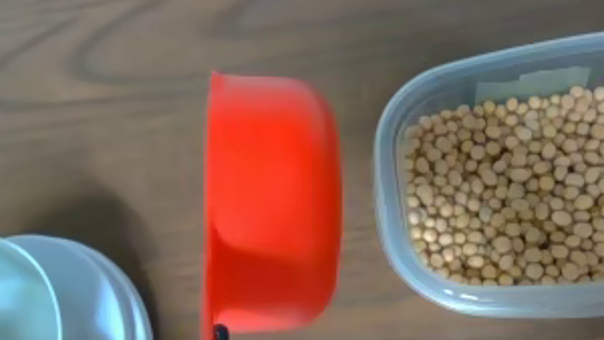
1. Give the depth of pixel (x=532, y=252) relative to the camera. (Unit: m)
0.294 m
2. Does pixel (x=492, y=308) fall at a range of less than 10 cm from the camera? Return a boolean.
false
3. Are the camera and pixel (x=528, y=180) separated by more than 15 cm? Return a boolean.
true
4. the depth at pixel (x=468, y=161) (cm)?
31.8 cm
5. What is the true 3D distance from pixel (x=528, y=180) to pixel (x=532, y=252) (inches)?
1.3 in
